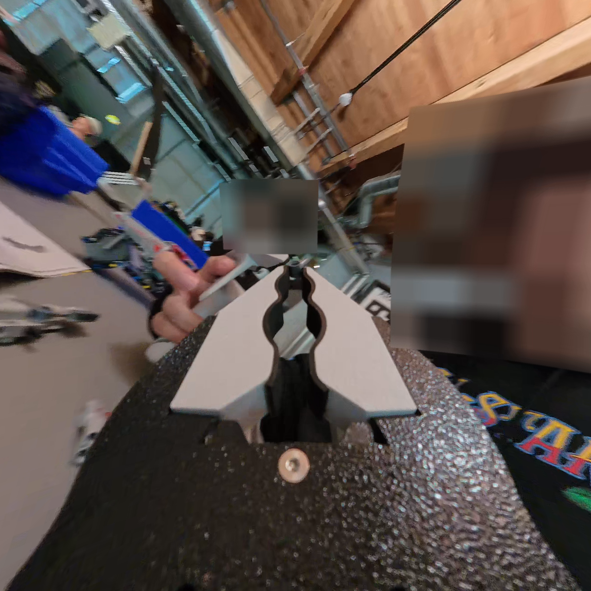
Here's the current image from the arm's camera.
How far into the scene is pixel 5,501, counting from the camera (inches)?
3.7 in.
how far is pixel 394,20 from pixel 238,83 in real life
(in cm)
183.7 cm.
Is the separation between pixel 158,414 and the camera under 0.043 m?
No.
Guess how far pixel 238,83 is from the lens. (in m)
3.096 m.
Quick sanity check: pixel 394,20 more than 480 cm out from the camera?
No.
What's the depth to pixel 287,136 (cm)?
352.9 cm.
